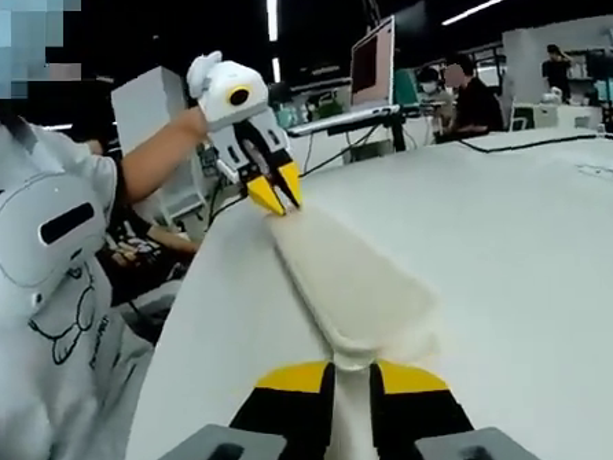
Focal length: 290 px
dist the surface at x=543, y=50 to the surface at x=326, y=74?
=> ~13.4 feet
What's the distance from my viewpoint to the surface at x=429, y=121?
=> ~6.2 feet
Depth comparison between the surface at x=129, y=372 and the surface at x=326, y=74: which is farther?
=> The surface at x=326, y=74
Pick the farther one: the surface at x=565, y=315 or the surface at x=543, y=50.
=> The surface at x=543, y=50
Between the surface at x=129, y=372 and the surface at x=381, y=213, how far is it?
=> ~1.1 feet
